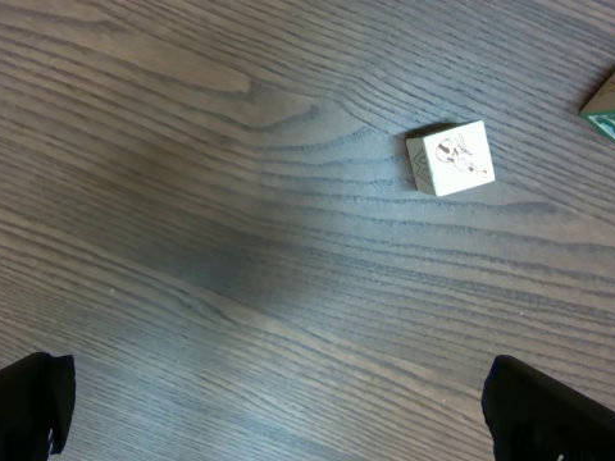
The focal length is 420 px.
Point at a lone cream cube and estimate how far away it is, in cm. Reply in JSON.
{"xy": [450, 159], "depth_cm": 20.3}
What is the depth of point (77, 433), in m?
0.272
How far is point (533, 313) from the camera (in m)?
0.248
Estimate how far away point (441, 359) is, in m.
0.255
